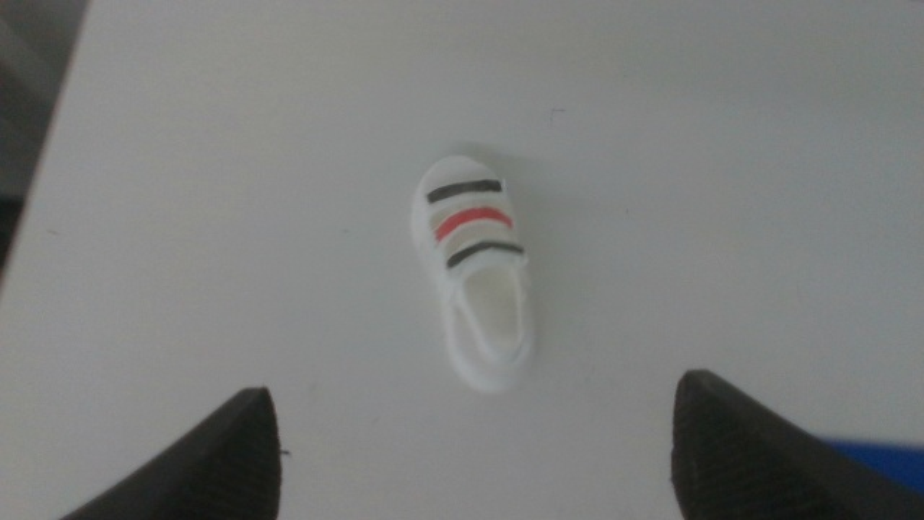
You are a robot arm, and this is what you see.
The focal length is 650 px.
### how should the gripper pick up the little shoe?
pinch it gently across its sides

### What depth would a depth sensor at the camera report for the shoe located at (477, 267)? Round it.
It's 32 centimetres away.

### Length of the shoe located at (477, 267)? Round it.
Probably 14 centimetres.

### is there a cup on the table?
no, no cup in view

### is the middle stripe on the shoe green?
it's red, not green

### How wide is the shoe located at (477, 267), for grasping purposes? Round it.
Close to 5 centimetres.

